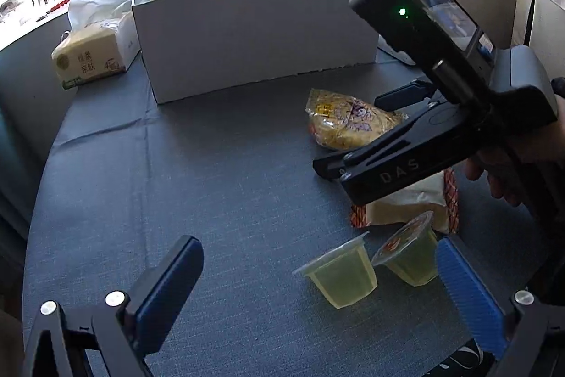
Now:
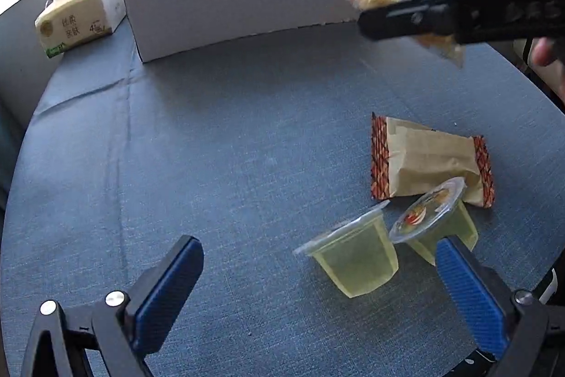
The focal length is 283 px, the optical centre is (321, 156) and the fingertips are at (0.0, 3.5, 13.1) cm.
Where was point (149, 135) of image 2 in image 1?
[167, 173]
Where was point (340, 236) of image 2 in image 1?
[330, 260]
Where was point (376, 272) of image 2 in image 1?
[359, 289]
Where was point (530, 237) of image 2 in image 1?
[503, 258]
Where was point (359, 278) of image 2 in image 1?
[346, 293]
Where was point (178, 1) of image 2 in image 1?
[189, 48]
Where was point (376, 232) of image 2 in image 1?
[358, 256]
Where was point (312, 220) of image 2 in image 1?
[309, 248]
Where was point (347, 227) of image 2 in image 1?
[335, 252]
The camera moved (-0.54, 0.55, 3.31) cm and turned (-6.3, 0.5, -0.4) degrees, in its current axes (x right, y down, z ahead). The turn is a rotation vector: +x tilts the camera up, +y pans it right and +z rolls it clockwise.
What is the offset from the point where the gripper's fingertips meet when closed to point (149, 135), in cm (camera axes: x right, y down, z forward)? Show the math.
Match in image 1: (167, 173)
Lens distortion: too large to triangulate
Depth ≈ 17.7 cm
Right of the camera ≈ -12.5 cm
Down from the camera ≈ -1.5 cm
From the fingertips = (right, down, depth) - fingertips = (-12.5, -1.5, 17.7) - (0.0, 3.5, 13.1) = (-12.5, -5.0, 4.6) cm
Between the fingers? no
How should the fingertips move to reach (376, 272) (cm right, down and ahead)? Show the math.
Match in image 1: (359, 289)
Lens distortion: noticeable, but triangulation still works here
Without the rotation = (359, 289) rotated by (6.3, -0.5, 0.4) degrees = (354, 253)
Disparity in x = 354 - 376 = -22 px
Pixels from centre = 354 - 321 = 33 px
Depth = (focal length × move right - pixels from centre × move ahead) / disparity = (283 × (-0.54) - 33 × 3.31) / (-22) = (-152.82 - 109.23) / (-22) = -262.05 / (-22) = 11.9 cm
Right of the camera ≈ 2.5 cm
Down from the camera ≈ 5.3 cm
From the fingertips = (right, down, depth) - fingertips = (2.5, 5.3, 11.9) - (0.0, 3.5, 13.1) = (2.5, 1.8, -1.2) cm
Between the fingers? maybe
